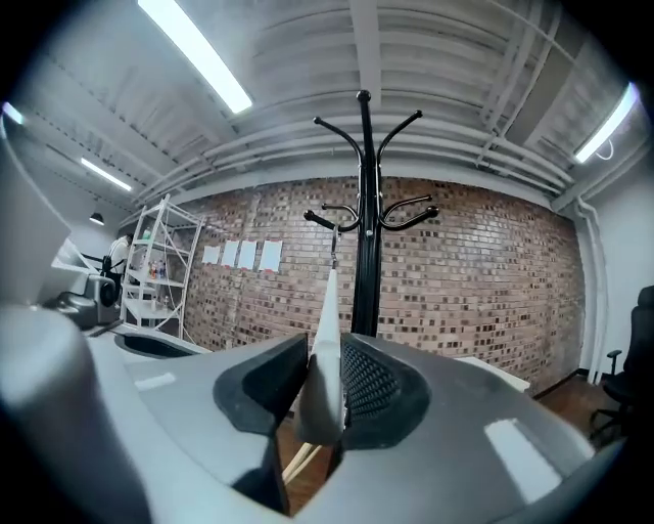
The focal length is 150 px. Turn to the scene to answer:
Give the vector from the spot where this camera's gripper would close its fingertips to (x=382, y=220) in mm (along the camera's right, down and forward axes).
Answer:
(123, -132, 197)

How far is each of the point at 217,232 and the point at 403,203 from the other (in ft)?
6.75

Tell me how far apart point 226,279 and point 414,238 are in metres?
1.89

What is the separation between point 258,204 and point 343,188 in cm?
97.9

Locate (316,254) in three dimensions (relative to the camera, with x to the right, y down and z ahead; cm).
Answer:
(-9.0, -3.9, 135.6)

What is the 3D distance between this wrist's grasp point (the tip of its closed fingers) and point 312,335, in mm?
1239

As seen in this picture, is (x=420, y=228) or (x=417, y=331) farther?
(x=420, y=228)

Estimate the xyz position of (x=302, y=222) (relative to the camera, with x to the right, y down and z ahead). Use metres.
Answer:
(-0.226, -0.348, 1.460)

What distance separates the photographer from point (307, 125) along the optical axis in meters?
1.11

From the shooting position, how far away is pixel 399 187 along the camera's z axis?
1.34 meters

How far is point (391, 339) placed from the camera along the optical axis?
1.07 metres

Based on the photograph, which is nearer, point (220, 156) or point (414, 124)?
point (414, 124)

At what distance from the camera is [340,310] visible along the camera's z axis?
1.20 meters

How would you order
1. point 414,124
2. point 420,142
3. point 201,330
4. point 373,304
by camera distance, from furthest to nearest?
point 201,330 → point 420,142 → point 414,124 → point 373,304

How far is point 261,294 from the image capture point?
137.4 centimetres

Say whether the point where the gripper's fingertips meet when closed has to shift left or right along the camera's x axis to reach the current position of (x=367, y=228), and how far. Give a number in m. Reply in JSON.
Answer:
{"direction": "right", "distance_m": 0.091}

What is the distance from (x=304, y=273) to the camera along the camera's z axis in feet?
4.39

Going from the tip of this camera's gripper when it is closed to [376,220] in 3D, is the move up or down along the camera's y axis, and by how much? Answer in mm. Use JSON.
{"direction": "up", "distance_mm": 133}

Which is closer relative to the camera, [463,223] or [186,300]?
[463,223]

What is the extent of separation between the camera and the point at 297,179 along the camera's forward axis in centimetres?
160.9

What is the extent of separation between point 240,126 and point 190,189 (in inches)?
64.01

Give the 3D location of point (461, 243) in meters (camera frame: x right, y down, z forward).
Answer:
(1.189, -0.138, 1.110)

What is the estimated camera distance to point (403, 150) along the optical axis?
1190 millimetres

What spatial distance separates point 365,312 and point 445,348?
49.48 inches

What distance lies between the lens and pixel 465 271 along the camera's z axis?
1.05m

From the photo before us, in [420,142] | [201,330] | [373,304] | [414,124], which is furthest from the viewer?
[201,330]

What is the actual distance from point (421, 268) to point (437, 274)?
0.496 feet
